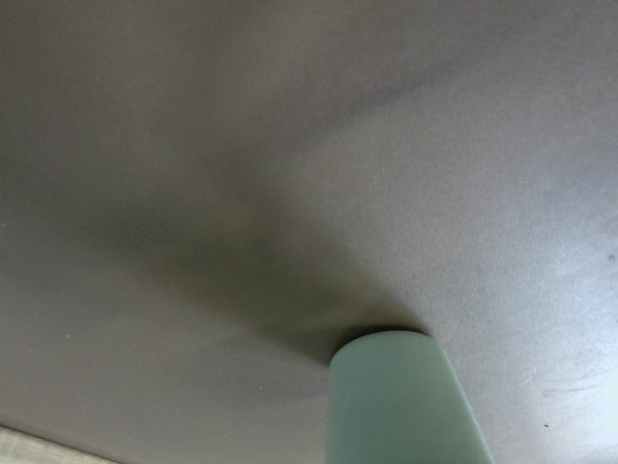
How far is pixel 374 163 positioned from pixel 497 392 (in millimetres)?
195

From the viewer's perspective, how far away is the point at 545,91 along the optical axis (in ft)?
0.400

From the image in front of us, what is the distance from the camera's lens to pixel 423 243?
165 mm

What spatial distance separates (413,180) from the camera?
0.143 m

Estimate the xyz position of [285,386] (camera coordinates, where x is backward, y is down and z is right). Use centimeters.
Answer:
(-24.6, 8.6, -1.4)

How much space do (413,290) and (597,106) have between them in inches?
3.66

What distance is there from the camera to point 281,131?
0.419 ft

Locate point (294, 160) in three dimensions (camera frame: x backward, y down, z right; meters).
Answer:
(-0.135, -0.021, -0.005)

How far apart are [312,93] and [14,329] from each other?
0.170 metres

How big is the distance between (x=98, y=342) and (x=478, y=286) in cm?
17.1

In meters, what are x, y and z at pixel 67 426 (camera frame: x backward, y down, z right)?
(-0.273, 0.120, -0.149)

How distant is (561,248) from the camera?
17.1 cm

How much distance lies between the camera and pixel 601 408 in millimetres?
290

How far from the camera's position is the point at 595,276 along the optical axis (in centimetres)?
18.5

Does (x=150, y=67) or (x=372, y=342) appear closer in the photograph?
(x=150, y=67)

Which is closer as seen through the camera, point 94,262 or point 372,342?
point 94,262

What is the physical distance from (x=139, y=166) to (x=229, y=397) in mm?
164

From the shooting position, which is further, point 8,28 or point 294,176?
point 294,176

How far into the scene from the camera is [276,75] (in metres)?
0.115

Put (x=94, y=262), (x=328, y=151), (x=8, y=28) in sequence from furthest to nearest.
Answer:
(x=94, y=262)
(x=328, y=151)
(x=8, y=28)

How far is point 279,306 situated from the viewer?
7.50 inches

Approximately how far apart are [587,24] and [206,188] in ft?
0.370

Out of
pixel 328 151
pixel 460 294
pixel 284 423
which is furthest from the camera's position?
pixel 284 423
